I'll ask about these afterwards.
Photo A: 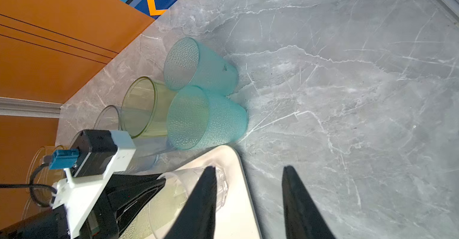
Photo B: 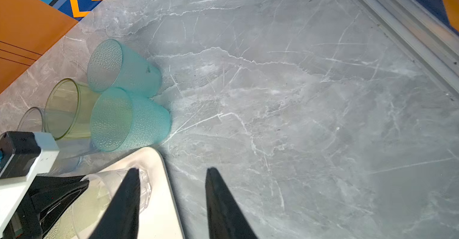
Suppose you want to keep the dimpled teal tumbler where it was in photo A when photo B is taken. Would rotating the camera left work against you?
No.
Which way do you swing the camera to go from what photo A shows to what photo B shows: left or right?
Right.
